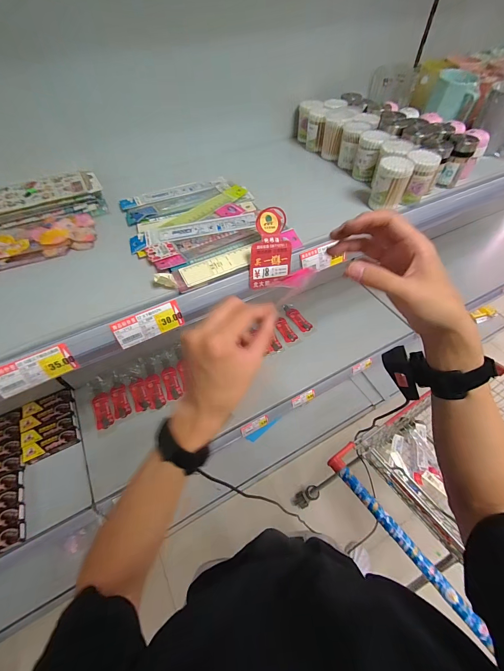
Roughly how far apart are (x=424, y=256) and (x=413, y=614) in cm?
36.7

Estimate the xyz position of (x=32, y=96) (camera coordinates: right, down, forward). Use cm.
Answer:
(-43.7, -47.5, 57.7)

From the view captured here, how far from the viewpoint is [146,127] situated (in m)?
0.729

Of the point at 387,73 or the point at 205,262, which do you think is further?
the point at 387,73

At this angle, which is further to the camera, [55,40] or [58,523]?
[58,523]

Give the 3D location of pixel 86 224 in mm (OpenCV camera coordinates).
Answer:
(-281, -189, 492)

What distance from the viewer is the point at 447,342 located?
0.302 meters

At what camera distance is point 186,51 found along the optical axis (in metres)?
0.688

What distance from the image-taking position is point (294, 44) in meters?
0.672

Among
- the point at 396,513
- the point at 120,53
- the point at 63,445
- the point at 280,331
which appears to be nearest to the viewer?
the point at 120,53

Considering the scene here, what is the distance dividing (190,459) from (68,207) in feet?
1.609

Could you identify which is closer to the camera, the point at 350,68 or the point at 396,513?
the point at 350,68

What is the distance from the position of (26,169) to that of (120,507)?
698mm

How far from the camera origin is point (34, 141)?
0.605 m

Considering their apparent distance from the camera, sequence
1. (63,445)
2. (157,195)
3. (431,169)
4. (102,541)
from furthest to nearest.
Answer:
(63,445) > (157,195) > (431,169) > (102,541)

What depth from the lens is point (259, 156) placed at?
801mm

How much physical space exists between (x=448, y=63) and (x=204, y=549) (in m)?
1.770

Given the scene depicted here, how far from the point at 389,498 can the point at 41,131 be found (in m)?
1.777

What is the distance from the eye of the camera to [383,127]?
55.8 cm

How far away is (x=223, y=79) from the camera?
0.728 meters

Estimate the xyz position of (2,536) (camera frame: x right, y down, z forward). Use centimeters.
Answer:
(-60.4, 48.7, 70.2)

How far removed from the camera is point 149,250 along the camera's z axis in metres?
0.440

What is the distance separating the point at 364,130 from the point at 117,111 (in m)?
0.564
